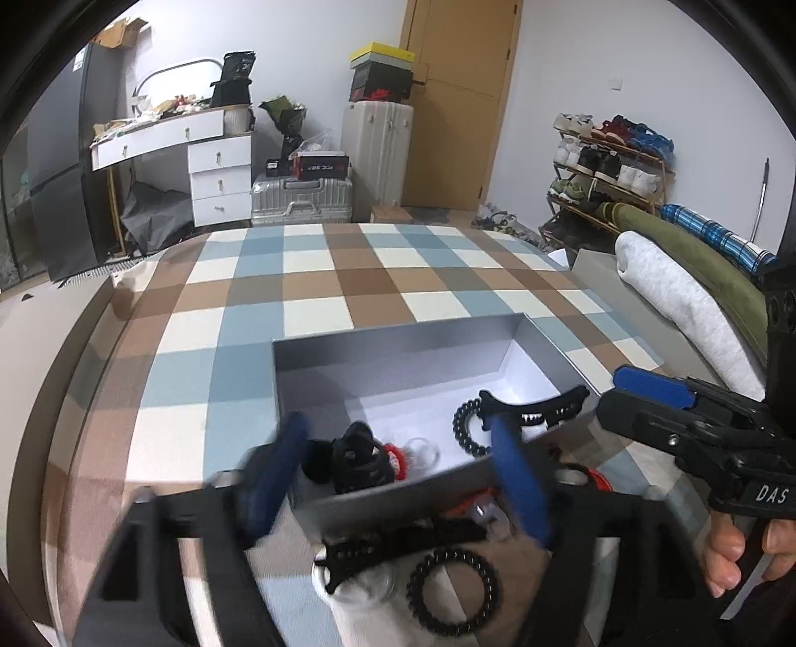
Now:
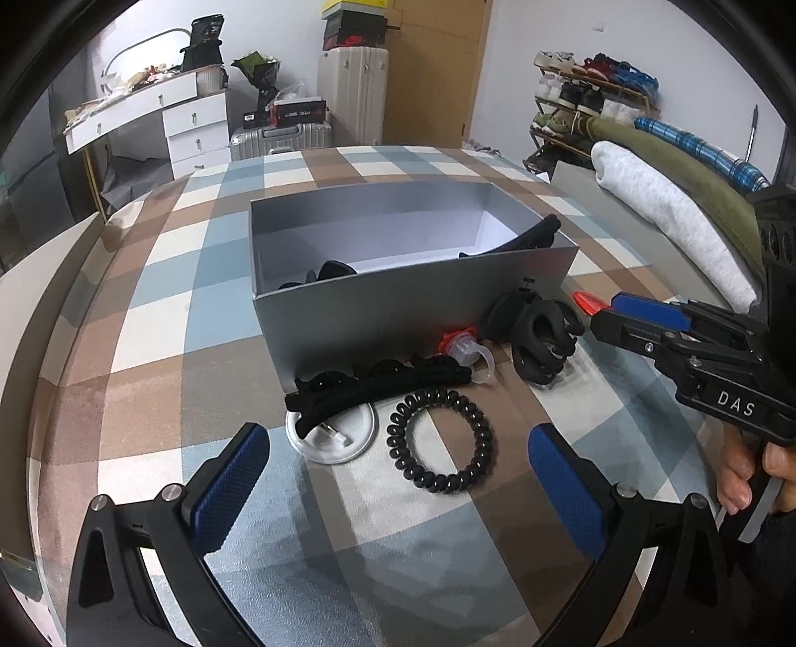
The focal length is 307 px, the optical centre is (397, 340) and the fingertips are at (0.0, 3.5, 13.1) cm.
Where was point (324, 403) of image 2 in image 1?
[351, 568]
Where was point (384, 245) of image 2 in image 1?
[408, 379]
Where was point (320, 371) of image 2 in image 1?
[346, 536]
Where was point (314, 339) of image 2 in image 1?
[344, 519]
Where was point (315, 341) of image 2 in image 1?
[345, 520]
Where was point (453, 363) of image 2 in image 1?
[471, 525]
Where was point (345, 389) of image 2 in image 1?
[370, 556]
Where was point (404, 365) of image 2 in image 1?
[424, 528]
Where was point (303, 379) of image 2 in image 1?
[330, 542]
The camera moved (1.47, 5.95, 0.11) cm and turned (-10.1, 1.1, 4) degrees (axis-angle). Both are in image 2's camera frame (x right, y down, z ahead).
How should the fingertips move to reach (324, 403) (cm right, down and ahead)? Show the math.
Same point in image 1: (351, 568)
Lens distortion: too large to triangulate
Estimated depth ≈ 13.1 cm
Right of the camera = (x - centre x) × depth / focal length = (324 - 397) × 13.1 / 307 = -3.1 cm
Down from the camera = (y - centre y) × depth / focal length = (403 - 340) × 13.1 / 307 = 2.7 cm
From the fingertips = (right, down, depth) - fingertips = (-3.1, 2.7, 13.1) - (0.0, 3.5, 13.1) = (-3.1, -0.8, 0.0) cm
Between the fingers? maybe
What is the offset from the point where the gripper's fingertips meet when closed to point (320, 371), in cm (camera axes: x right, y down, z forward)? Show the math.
Same point in image 1: (346, 536)
Lens distortion: too large to triangulate
Estimated depth ≈ 14.5 cm
Right of the camera ≈ -3.8 cm
Down from the camera ≈ 1.5 cm
From the fingertips = (right, down, depth) - fingertips = (-3.8, 1.5, 14.5) - (0.0, 3.5, 13.1) = (-3.8, -2.0, 1.4) cm
Between the fingers? no
